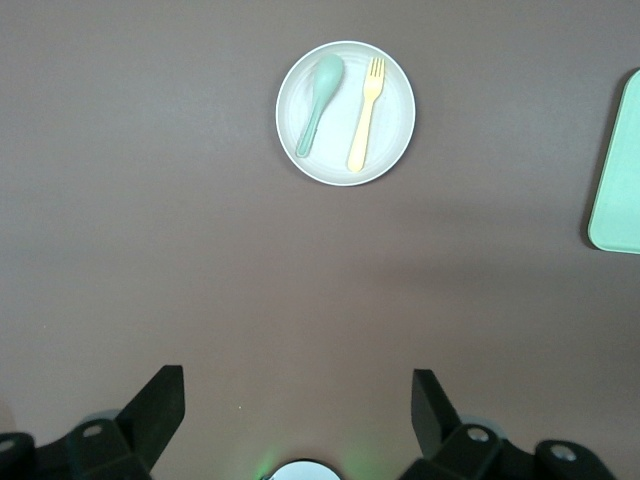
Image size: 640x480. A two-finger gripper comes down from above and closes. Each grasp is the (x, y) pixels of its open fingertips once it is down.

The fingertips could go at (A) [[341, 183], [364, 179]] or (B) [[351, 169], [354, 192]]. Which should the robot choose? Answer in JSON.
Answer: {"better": "B", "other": "off_balance"}

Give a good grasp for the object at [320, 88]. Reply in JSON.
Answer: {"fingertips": [[301, 117], [329, 116]]}

